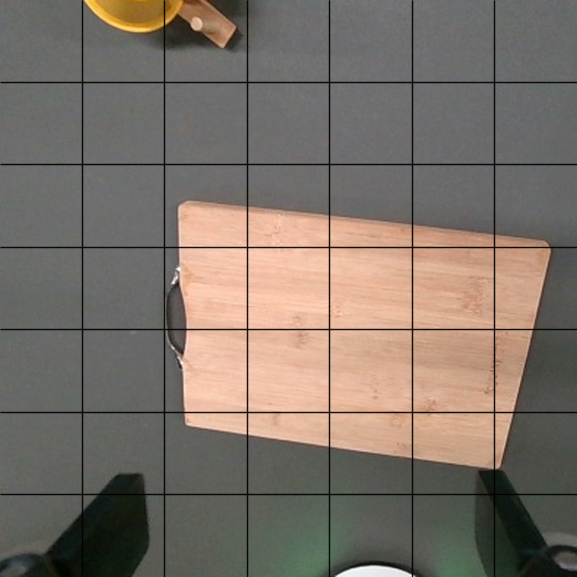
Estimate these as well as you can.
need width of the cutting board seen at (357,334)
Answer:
12.8 inches, roughly.
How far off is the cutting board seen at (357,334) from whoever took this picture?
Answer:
It's roughly 21.0 inches from the lens.
